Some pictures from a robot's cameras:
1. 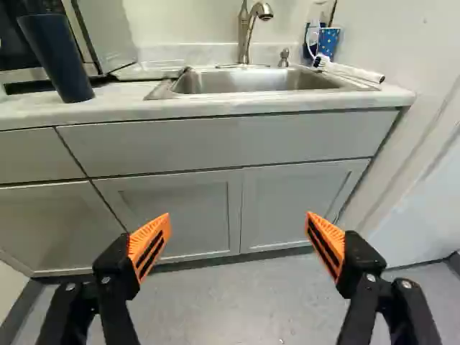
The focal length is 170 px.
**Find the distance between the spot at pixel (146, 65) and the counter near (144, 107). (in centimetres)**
57.3

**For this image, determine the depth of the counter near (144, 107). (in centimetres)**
39.6

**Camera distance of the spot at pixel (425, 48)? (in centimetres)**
41.7

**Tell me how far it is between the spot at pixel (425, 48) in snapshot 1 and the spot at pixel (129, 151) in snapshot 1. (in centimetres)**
83.0

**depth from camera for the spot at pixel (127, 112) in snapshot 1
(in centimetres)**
39.7

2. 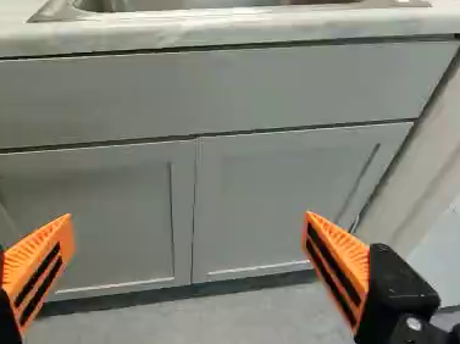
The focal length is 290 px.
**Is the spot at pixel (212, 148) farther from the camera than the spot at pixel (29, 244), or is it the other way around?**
spot at pixel (212, 148)

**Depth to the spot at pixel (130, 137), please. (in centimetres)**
49.8

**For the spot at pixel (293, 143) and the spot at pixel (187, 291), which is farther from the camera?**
spot at pixel (187, 291)

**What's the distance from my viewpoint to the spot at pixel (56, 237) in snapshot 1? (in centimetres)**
62.3

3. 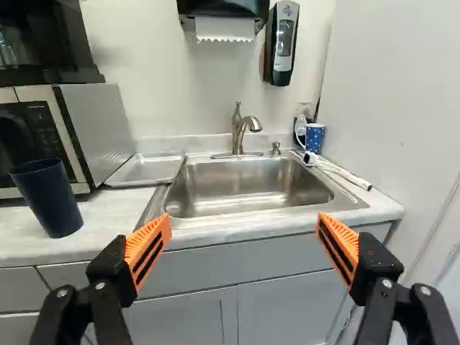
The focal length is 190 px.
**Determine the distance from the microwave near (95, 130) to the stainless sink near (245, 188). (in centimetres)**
62.4

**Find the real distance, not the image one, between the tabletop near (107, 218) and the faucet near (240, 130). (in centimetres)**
56.8

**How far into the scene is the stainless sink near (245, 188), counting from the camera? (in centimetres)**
91.3

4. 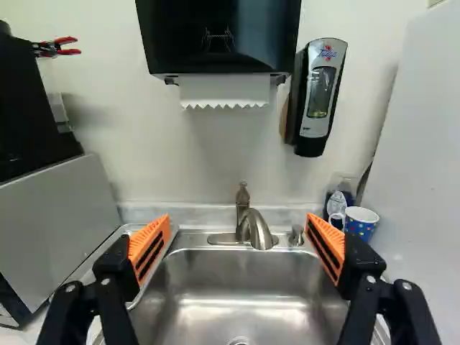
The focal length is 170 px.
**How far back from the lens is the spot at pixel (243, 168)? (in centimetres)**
63.9

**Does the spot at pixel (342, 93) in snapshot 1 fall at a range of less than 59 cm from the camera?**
Yep.

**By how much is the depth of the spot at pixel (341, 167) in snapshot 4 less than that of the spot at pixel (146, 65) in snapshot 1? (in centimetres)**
17.2

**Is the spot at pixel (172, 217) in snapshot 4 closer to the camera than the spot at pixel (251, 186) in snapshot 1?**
Nope.

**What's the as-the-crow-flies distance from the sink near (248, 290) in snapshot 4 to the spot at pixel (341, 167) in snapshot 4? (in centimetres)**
56.0

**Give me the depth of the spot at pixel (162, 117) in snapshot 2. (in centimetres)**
49.0

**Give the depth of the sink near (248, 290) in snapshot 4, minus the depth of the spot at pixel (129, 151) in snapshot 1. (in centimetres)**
16.3

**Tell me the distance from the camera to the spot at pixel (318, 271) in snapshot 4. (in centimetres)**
54.8

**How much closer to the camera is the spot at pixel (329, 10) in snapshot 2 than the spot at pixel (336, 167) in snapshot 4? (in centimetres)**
15.3

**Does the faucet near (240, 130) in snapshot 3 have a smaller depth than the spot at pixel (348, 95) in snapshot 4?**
Nope.

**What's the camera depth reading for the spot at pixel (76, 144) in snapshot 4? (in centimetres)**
52.3

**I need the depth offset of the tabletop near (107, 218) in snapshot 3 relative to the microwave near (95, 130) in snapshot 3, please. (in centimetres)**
-10.8

